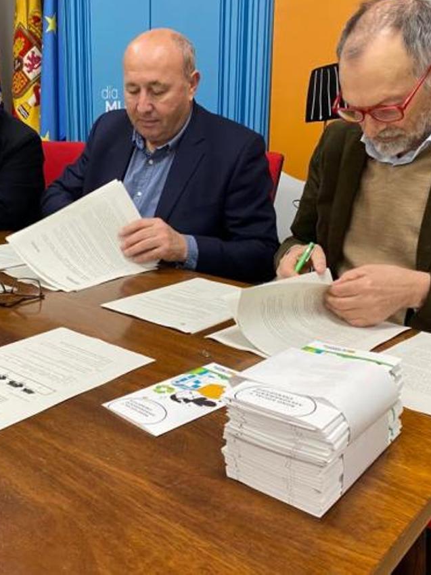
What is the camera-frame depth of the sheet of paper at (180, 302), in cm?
115.3
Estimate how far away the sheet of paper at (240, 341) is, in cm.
96.8
